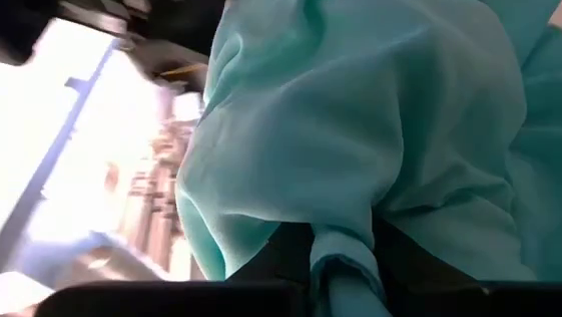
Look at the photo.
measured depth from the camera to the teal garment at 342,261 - 6.5 cm
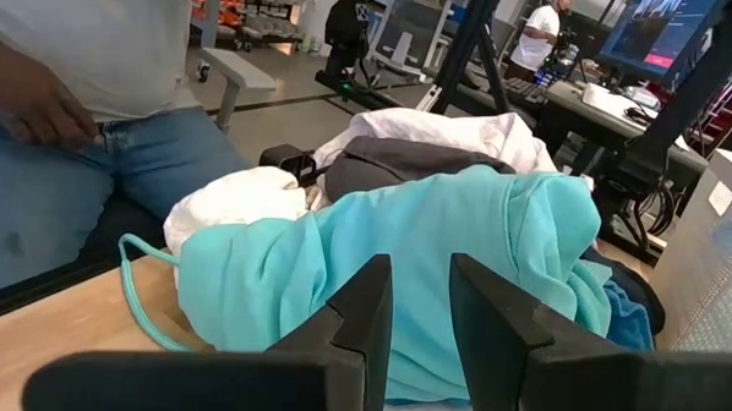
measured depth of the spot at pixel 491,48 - 69.0 cm
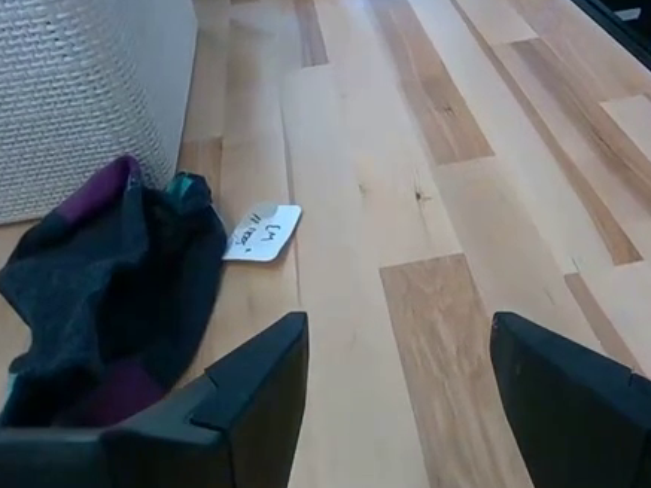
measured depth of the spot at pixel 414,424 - 19.7 cm
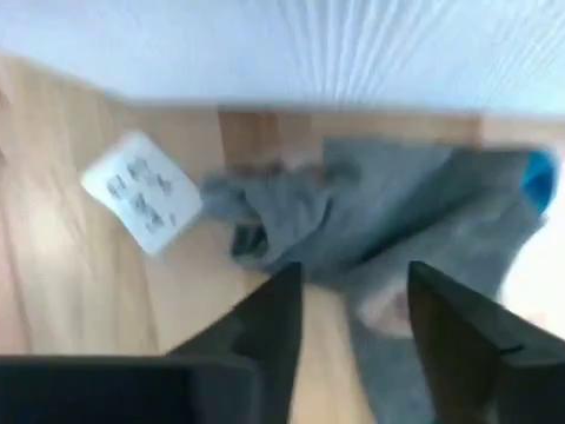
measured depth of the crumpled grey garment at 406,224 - 16.9 cm
